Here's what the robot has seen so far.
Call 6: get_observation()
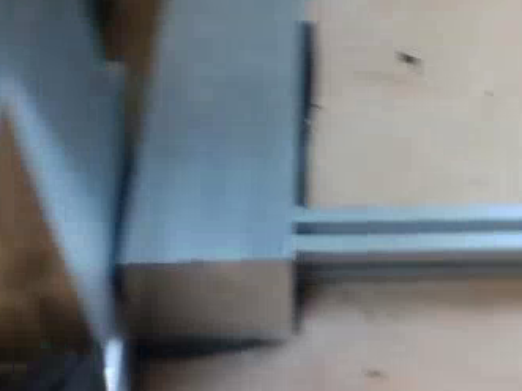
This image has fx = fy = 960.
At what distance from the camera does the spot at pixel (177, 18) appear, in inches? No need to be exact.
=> The depth is 22 inches.
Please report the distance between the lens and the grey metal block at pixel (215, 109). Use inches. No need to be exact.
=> The grey metal block at pixel (215, 109) sits about 20 inches away.
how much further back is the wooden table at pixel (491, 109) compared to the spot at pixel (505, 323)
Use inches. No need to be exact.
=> About 4 inches.
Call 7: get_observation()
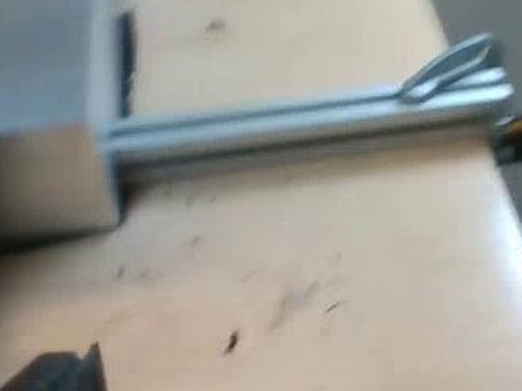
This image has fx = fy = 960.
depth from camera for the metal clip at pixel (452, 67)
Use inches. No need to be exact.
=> Roughly 23 inches from the viewpoint.
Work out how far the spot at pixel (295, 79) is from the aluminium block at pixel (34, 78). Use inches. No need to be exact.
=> Best guess: 7 inches.
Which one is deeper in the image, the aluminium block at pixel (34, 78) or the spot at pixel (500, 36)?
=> My answer is the spot at pixel (500, 36).
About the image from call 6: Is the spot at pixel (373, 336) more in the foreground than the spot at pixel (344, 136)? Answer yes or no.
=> yes
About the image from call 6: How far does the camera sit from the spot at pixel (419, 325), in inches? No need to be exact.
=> Roughly 20 inches from the viewpoint.
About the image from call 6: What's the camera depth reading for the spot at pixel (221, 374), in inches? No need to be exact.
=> I'd say 19 inches.
